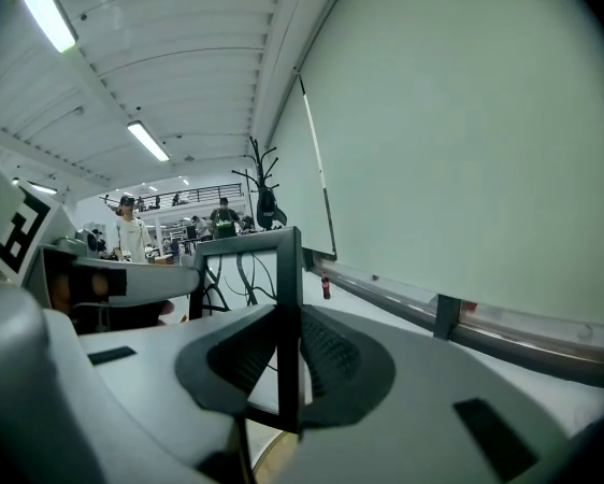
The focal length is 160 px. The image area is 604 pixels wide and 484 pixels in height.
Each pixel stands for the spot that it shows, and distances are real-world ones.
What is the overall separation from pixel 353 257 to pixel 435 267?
22.20 inches

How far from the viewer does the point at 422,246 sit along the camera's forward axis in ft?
2.03

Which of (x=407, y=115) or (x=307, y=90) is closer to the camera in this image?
(x=407, y=115)

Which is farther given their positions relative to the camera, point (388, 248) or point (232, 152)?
point (232, 152)

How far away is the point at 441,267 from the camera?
21.75 inches

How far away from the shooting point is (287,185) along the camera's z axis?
2.02 metres

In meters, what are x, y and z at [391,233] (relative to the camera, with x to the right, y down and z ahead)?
(0.450, -0.035, 0.764)

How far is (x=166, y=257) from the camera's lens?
2864mm

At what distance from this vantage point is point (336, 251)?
128.1cm

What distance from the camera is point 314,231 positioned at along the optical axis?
5.187 feet

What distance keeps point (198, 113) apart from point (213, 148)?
3.701ft

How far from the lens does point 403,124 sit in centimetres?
53.3

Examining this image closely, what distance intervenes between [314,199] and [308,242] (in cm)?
50.7

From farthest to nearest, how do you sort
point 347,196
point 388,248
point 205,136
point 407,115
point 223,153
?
1. point 223,153
2. point 205,136
3. point 347,196
4. point 388,248
5. point 407,115

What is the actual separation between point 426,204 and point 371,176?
33.1cm

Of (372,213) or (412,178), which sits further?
(372,213)

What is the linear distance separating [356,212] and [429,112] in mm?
651

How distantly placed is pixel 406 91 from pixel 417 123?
152 millimetres

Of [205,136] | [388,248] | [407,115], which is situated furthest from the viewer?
[205,136]

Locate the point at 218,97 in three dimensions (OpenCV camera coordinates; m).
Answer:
(-1.074, -1.868, 1.494)

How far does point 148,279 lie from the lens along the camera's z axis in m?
0.08

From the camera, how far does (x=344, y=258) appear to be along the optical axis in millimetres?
1202

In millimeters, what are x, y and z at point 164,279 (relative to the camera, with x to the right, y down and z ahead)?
(-96, 28, 93)
